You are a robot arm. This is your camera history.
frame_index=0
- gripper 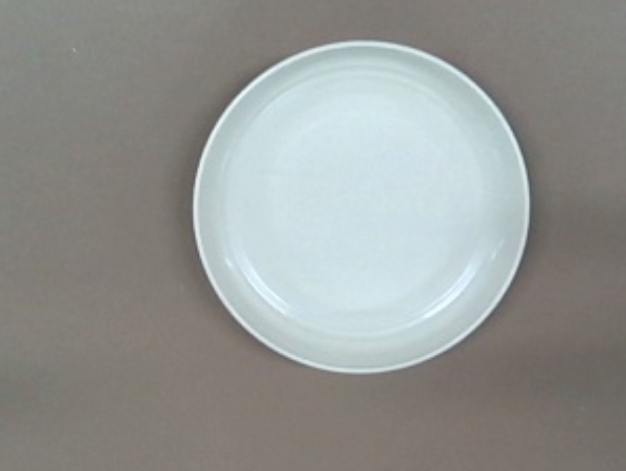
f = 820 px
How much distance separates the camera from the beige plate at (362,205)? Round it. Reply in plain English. Roughly 20 inches from the viewpoint.
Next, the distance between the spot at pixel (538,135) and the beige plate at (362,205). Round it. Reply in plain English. Roughly 4 inches.
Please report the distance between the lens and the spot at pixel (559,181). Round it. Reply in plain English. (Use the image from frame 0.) The camera is 20 inches from the spot at pixel (559,181).
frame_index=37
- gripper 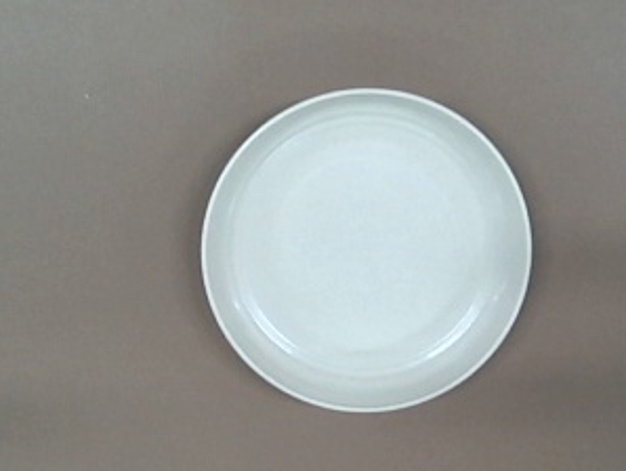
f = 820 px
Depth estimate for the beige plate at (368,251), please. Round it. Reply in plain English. Approximately 20 inches.
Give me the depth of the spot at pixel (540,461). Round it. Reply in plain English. The camera is 21 inches from the spot at pixel (540,461).
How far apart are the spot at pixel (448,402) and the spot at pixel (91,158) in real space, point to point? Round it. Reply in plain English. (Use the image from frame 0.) Estimated: 11 inches.
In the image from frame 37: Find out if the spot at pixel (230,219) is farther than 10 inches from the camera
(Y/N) Y
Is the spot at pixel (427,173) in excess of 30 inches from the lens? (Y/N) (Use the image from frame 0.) N
